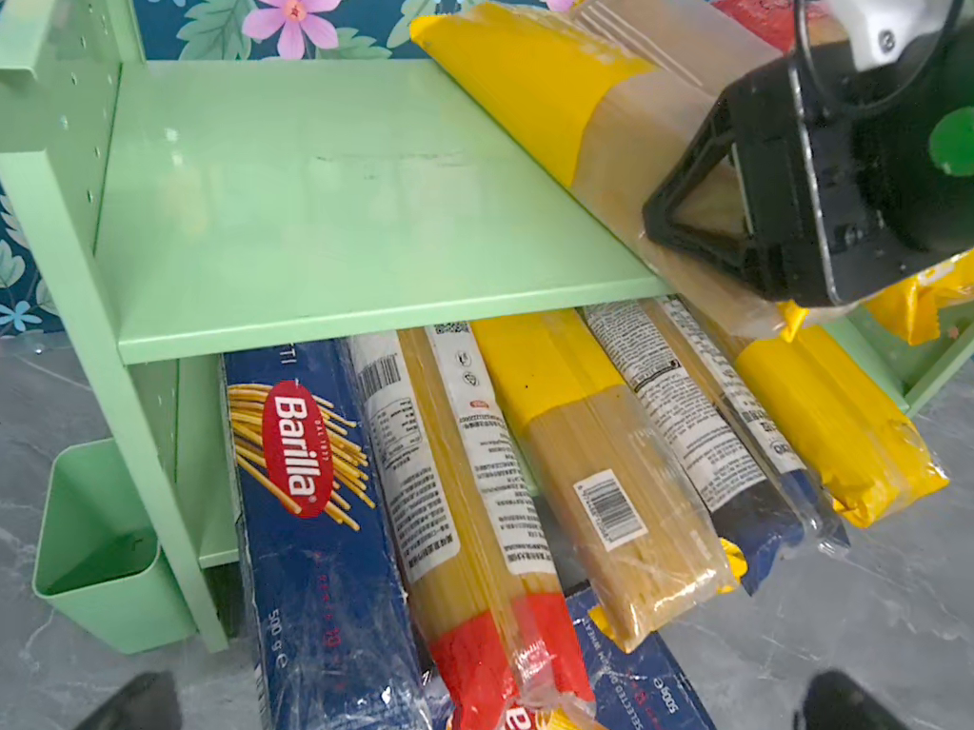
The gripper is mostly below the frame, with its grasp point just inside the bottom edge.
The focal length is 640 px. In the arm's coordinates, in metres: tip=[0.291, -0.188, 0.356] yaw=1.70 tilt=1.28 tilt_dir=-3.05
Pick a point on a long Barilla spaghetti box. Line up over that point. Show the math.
Long Barilla spaghetti box: at (320, 540)
Going straight down, the gripper lands: below the image
Error right in the image ≈ -0.055 m
Error up in the image ≈ 0.123 m
Image right, in the arm's axes = (cos(yaw), sin(yaw)) = (cos(1.70), sin(1.70)) = (-0.129, 0.992)
Image up, in the arm's axes = (-sin(yaw), cos(yaw)) = (-0.992, -0.129)
Move = error right * image right + error up * image up = -0.055 * (-0.129, 0.992) + 0.123 * (-0.992, -0.129) = (-0.115, -0.070) m
New position = tip + move = (0.291, -0.188) + (-0.115, -0.070) = (0.176, -0.258) m
Length of the move = sqrt((-0.115)^2 + (-0.070)^2) = 0.135 m
Lined up to begin with (within 0.02 m)? 0.135 >= 0.02, so no
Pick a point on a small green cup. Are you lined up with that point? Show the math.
Small green cup: at (101, 549)
Going straight down, the gripper lands: below the image
Error right in the image ≈ -0.207 m
Error up in the image ≈ 0.179 m
Image right, in the arm's axes = (cos(yaw), sin(yaw)) = (cos(1.70), sin(1.70)) = (-0.129, 0.992)
Image up, in the arm's axes = (-sin(yaw), cos(yaw)) = (-0.992, -0.129)
Move = error right * image right + error up * image up = -0.207 * (-0.129, 0.992) + 0.179 * (-0.992, -0.129) = (-0.151, -0.228) m
New position = tip + move = (0.291, -0.188) + (-0.151, -0.228) = (0.140, -0.416) m
Length of the move = sqrt((-0.151)^2 + (-0.228)^2) = 0.273 m
Lined up (within 0.02 m)? 0.273 >= 0.02, so no
